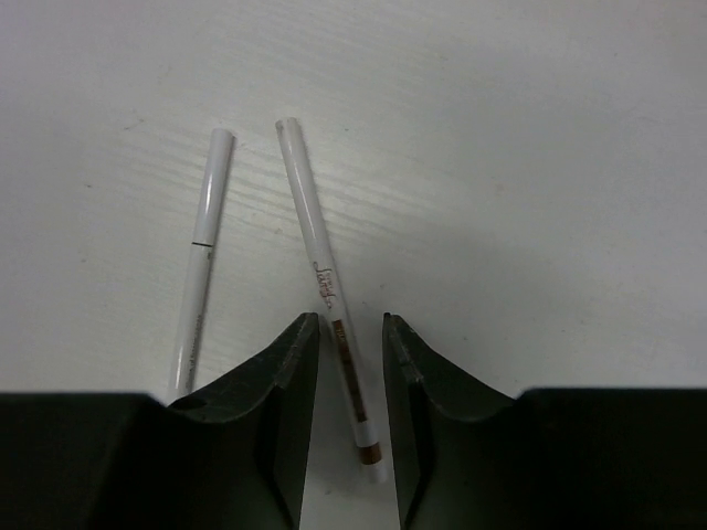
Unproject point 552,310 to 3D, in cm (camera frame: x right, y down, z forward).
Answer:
(7.2, 1.7, 15.3)

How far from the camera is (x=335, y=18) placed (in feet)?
0.502

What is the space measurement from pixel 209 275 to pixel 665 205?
0.536 ft

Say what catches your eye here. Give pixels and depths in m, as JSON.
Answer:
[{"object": "white pencil", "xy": [318, 248], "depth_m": 0.152}]

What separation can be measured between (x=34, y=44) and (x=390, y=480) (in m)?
0.200

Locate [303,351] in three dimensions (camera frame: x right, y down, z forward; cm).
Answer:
(-1.1, 2.2, 10.8)

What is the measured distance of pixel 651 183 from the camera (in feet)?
0.502

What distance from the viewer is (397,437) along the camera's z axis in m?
0.103

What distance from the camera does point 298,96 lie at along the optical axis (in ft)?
0.501

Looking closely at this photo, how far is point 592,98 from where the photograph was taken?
0.502 feet

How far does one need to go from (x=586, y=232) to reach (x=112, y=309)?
0.556ft

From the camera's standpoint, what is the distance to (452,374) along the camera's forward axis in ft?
0.297

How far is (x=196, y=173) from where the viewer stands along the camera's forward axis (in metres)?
0.153

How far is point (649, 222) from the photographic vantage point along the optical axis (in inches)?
6.02

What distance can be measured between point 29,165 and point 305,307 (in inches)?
4.34
